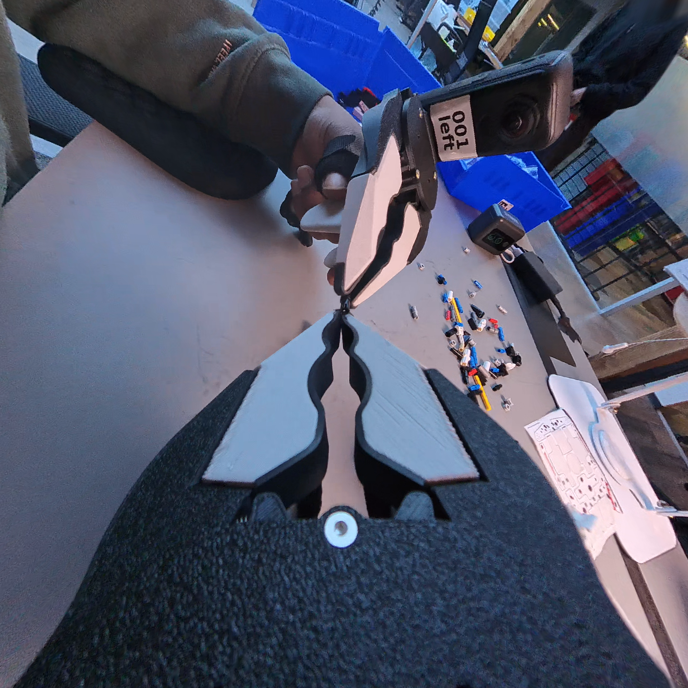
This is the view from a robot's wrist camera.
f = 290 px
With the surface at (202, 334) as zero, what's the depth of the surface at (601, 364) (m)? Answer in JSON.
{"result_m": 1.95}

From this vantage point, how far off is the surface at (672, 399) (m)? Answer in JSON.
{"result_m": 2.70}

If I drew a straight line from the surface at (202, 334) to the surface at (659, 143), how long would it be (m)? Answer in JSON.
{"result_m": 5.50}

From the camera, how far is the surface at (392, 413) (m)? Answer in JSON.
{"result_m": 0.08}

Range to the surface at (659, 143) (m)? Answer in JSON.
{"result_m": 3.39}

